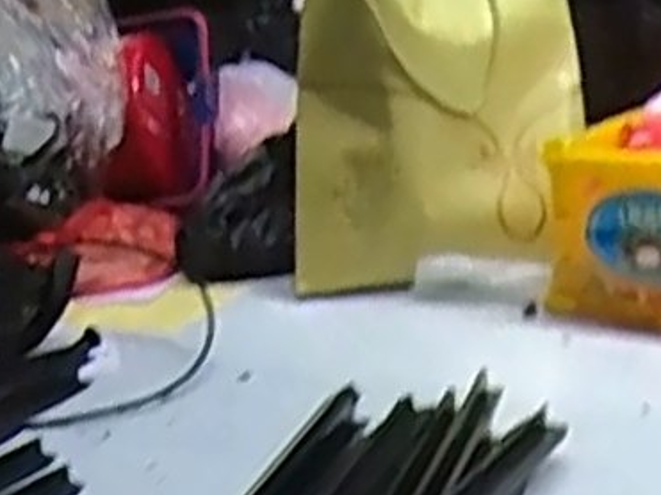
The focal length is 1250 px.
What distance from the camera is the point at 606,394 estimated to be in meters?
0.882

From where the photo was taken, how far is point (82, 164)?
131.1 cm

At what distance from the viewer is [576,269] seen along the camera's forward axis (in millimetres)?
1060

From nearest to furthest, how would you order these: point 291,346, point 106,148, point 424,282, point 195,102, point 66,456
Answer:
point 66,456, point 291,346, point 424,282, point 106,148, point 195,102

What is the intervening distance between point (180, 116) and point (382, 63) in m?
0.400

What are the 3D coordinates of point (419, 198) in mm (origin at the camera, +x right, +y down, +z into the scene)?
(83, -46, 1166)

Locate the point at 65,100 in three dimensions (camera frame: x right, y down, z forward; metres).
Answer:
(-0.281, -0.156, 1.304)

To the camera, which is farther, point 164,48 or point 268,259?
point 164,48

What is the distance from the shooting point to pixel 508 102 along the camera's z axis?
118.0 centimetres

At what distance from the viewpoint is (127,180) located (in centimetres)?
139.1

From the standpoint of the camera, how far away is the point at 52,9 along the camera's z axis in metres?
1.464

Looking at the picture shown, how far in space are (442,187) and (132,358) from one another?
0.333 meters

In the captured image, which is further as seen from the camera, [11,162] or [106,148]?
[106,148]

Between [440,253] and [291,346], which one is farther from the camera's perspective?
[440,253]

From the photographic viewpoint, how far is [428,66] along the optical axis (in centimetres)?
115.9

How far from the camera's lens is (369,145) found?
1.165 meters

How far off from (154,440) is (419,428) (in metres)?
0.189

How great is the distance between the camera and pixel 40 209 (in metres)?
1.264

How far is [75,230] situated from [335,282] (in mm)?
311

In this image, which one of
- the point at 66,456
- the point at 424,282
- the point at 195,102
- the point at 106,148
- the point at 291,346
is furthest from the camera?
the point at 195,102

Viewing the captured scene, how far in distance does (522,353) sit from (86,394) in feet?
1.124

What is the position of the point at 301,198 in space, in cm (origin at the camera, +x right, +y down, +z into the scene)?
(-2.7, -4.7, 118.6)

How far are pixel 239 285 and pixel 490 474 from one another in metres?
0.508
